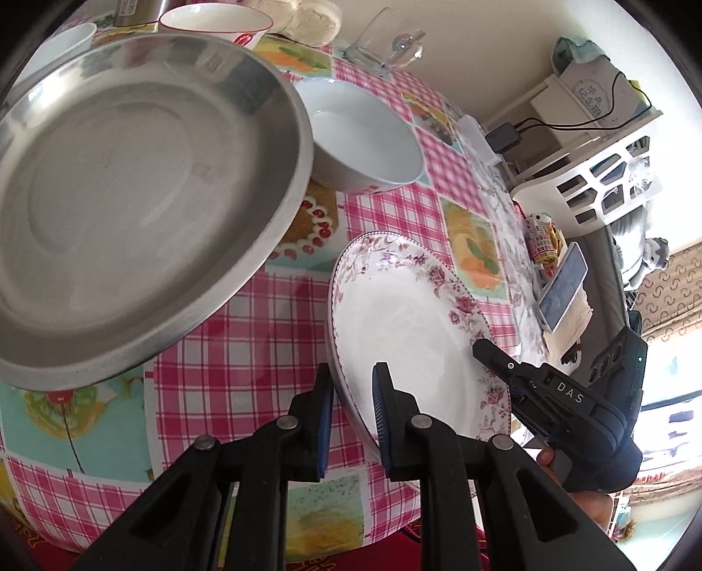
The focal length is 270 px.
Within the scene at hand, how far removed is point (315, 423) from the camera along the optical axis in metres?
0.081

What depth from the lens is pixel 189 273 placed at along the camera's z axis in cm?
10.4

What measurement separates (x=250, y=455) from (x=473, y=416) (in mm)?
186

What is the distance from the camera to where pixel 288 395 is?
0.465ft

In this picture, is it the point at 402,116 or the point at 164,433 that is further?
the point at 402,116

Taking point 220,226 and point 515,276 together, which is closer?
point 220,226

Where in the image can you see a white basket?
(592, 185)

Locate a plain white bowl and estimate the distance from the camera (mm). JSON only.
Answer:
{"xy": [364, 136], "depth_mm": 198}

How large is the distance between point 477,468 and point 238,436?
11.5cm

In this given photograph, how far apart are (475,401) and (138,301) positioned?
237mm

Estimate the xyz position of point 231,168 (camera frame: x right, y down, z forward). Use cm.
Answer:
(-6.8, -7.7, 13.0)

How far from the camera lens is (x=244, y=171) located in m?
0.129

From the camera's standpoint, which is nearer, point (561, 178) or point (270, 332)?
point (270, 332)

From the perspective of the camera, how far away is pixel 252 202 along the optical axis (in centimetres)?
12.1

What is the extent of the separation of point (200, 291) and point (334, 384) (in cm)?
6.4

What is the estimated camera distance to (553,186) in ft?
1.310

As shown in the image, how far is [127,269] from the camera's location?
0.091m

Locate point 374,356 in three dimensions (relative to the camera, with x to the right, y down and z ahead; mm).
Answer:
(15, 33, 163)

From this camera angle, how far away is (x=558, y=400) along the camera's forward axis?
0.128m

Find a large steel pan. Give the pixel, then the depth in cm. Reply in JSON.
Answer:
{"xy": [132, 198], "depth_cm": 9.4}
